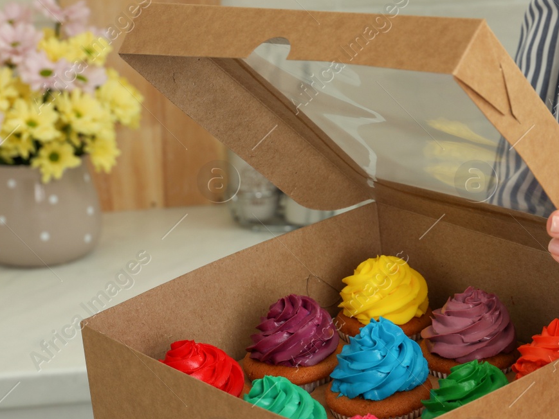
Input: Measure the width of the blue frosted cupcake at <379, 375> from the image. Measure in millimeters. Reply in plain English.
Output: Side to side, the width of the blue frosted cupcake at <379, 375> is about 66 mm.
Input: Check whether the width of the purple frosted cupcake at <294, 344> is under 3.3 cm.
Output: Nope.
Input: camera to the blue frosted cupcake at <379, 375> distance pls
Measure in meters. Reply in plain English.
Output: Relative to the camera, the blue frosted cupcake at <379, 375> sits at a depth of 0.779 m.
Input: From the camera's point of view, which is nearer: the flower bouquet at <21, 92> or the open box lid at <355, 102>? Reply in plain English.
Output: Of the flower bouquet at <21, 92> and the open box lid at <355, 102>, the camera is closer to the open box lid.
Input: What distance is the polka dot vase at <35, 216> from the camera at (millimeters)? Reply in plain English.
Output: The estimated depth of the polka dot vase at <35, 216> from the camera is 1143 mm.
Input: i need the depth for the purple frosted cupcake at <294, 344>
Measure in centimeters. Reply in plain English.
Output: The range from the camera to the purple frosted cupcake at <294, 344> is 78.9 cm.
